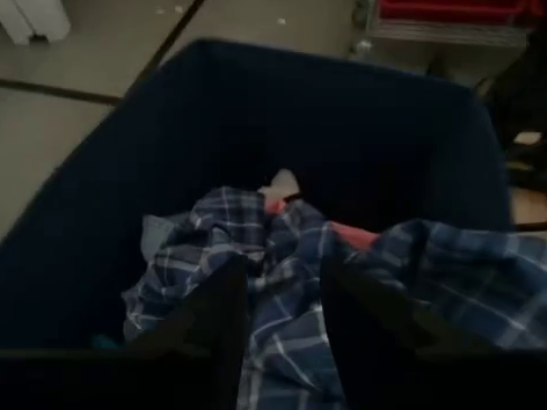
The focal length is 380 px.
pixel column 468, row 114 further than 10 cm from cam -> Yep.
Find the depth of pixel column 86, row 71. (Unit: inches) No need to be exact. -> 74 in.
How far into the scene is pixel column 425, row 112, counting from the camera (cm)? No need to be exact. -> 32 cm.
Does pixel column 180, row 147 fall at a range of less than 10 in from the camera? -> Nope.
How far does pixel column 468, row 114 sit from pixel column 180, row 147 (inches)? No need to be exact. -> 10 in.
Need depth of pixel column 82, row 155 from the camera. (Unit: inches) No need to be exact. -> 10 in.
